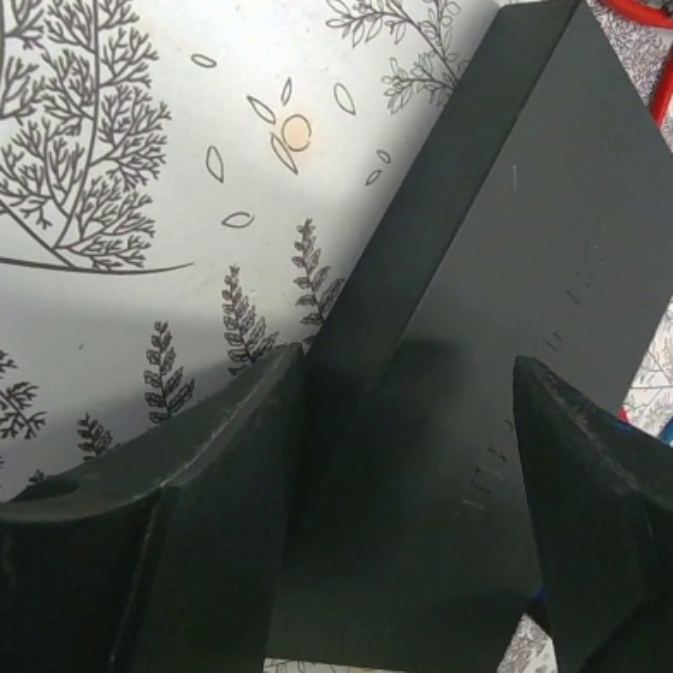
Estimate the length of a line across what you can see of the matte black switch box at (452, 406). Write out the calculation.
True size ≈ 15.8 cm
Endpoints: (336, 662), (614, 54)
Size in pixels = √((614 - 336)² + (662 - 54)²) = 669 px
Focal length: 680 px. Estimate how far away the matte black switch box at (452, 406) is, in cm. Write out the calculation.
Distance from the camera = focal length × true size / size in pixels = 680 × 15.8 / 669 = 16.1 cm
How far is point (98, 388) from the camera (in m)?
0.121
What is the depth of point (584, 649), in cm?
8.7
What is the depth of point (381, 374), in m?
0.139
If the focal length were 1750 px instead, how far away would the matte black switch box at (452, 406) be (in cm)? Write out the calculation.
Distance from the camera = focal length × true size / size in pixels = 1750 × 15.8 / 669 = 41.3 cm
